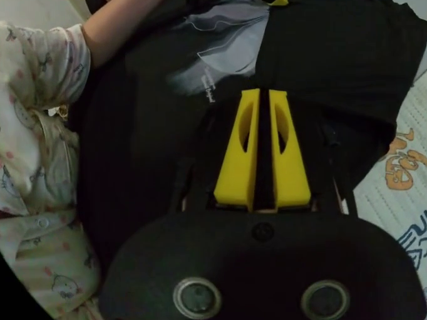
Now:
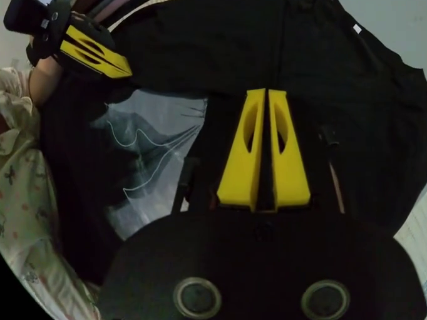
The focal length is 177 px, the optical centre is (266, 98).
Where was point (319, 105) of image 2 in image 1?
[340, 10]
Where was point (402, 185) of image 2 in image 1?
[405, 49]
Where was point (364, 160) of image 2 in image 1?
[374, 34]
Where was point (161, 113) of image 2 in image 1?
[234, 15]
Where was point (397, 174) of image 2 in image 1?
[400, 43]
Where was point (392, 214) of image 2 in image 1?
[405, 65]
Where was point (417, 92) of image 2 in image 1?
[404, 11]
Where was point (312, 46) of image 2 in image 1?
out of view
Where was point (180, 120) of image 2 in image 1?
[249, 16]
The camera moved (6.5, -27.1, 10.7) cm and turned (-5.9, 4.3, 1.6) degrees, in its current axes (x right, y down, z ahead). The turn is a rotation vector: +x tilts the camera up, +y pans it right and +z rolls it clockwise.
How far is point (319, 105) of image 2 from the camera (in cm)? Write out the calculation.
Match in image 1: (340, 10)
Lens distortion: too large to triangulate
Depth ≈ 26.6 cm
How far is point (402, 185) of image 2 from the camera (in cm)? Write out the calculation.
Match in image 1: (405, 49)
Lens distortion: too large to triangulate
Depth ≈ 20.0 cm
